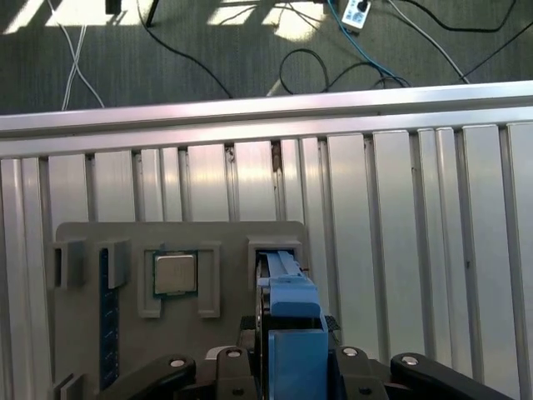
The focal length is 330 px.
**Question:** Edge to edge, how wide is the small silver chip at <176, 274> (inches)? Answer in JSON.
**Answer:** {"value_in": 1.3}

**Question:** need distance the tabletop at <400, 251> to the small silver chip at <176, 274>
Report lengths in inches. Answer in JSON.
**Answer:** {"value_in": 7.5}

